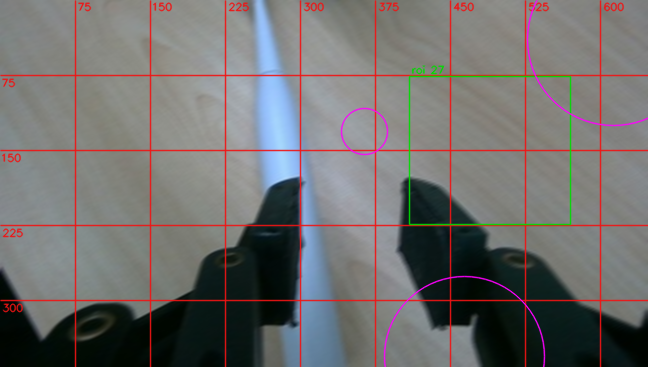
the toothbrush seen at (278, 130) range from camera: 16.8 cm
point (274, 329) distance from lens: 15.6 cm
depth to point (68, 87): 19.5 cm
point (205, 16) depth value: 21.0 cm
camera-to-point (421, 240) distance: 8.6 cm
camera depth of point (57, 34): 20.6 cm
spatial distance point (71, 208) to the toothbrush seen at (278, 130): 11.7 cm
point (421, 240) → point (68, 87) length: 21.9 cm
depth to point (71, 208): 17.3 cm
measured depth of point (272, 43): 19.5 cm
